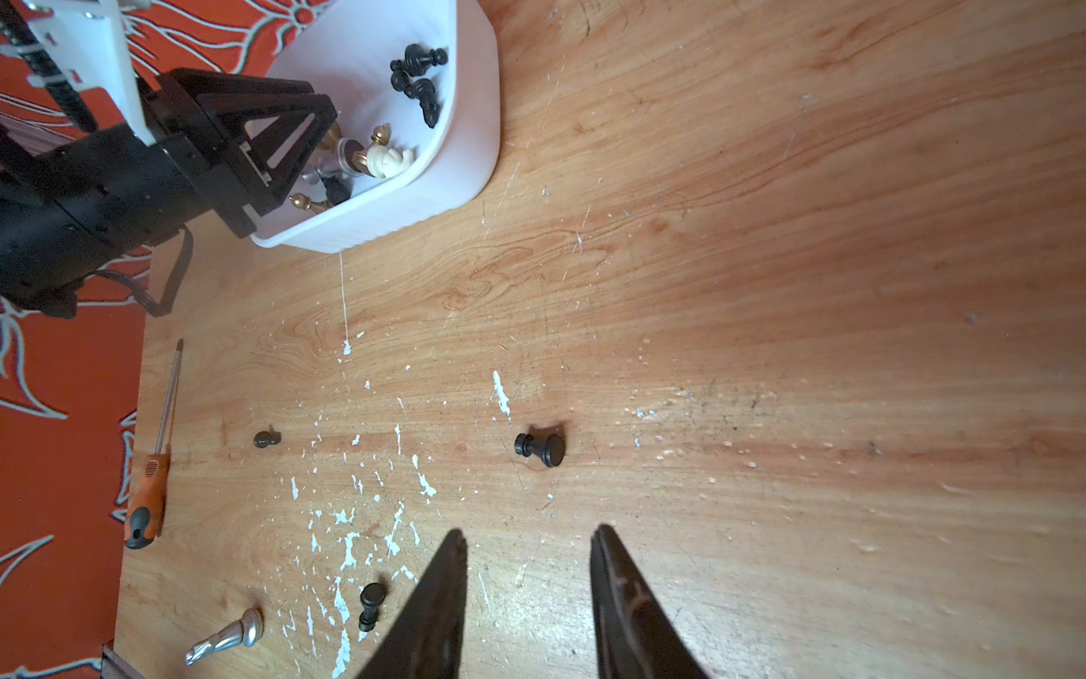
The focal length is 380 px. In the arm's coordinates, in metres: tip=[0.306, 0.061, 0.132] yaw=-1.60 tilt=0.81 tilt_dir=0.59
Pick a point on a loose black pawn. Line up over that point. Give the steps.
Loose black pawn: at (541, 449)
Where the gripper would land: (654, 472)
Offset right in the picture ~ -0.059 m
Offset up in the picture ~ 0.008 m
Picture right, in the arm's axes = (cos(yaw), sin(yaw)) = (cos(-1.60), sin(-1.60)) = (-0.029, -1.000)
Picture up, in the arm's axes = (-sin(yaw), cos(yaw)) = (1.000, -0.029)
Move = offset right * picture right + offset up * picture up = -0.059 * (-0.029, -1.000) + 0.008 * (1.000, -0.029) = (0.010, 0.059) m
Target = tip + move = (0.306, 0.061) + (0.010, 0.059) = (0.316, 0.120) m
Length of the move = sqrt(0.010**2 + 0.059**2) = 0.060 m
Lined up already (within 0.02 m)? 0.060 >= 0.02, so no
